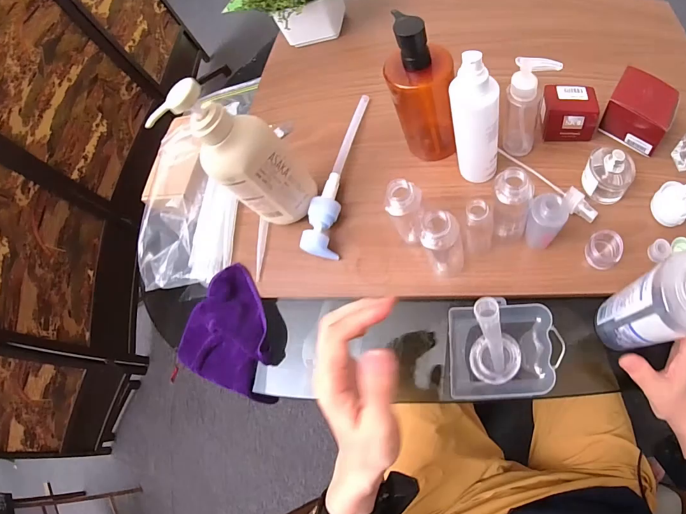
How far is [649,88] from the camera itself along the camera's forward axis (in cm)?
32.7

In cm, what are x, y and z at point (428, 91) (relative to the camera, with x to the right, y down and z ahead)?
(7.9, -17.1, 36.9)

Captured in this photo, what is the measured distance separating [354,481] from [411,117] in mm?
371

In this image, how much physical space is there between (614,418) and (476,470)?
26.7cm

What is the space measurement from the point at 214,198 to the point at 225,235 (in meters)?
0.061

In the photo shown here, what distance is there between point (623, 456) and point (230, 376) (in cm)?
58.4

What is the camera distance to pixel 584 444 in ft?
1.554

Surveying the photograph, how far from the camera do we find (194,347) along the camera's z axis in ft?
1.650

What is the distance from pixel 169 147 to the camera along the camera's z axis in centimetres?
55.6

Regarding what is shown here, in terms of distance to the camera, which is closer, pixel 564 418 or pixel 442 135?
pixel 442 135

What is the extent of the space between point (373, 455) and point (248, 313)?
0.255 meters

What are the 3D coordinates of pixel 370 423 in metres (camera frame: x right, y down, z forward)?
(0.015, 0.118, 0.261)

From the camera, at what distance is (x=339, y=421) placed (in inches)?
10.80

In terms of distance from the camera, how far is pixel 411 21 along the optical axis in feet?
0.971

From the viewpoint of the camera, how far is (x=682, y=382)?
24.3cm

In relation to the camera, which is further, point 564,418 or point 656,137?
point 564,418

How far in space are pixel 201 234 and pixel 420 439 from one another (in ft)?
1.329

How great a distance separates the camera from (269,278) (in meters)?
0.484

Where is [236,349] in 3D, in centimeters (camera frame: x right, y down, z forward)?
(-14.1, 11.4, 48.0)

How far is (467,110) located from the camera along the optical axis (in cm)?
32.2
